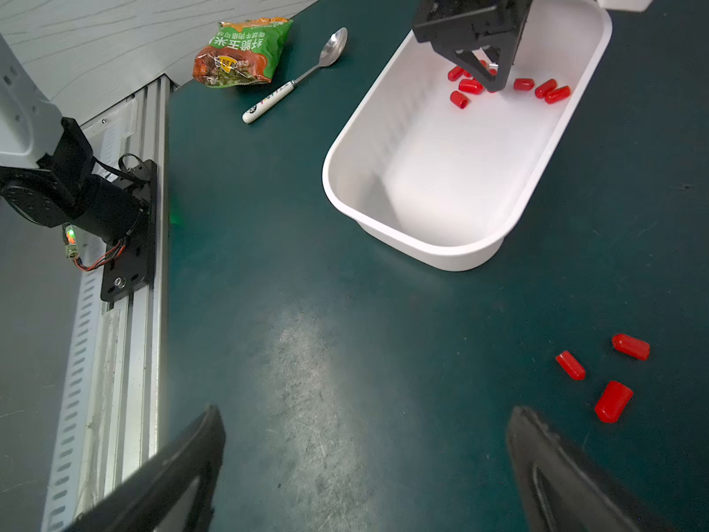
(1) How far back from the lens is pixel column 266, row 411? Measure in cm. Answer in JSON.
Solution: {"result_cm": 27}
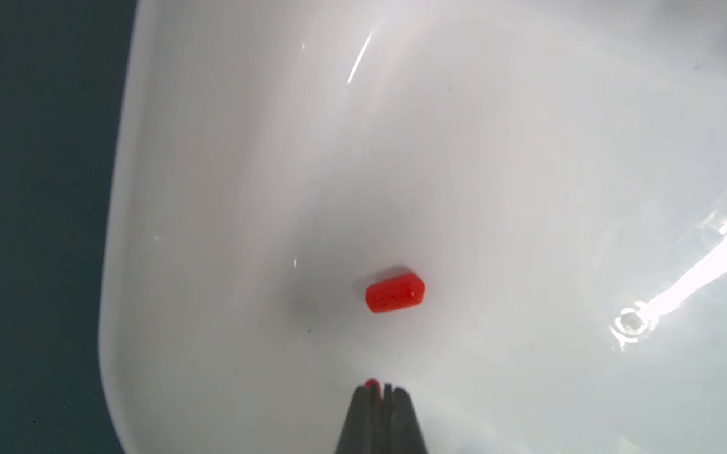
(2) How far back from the lens is pixel column 55, row 355? Measure in cm. Answer in JSON.
Solution: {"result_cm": 21}
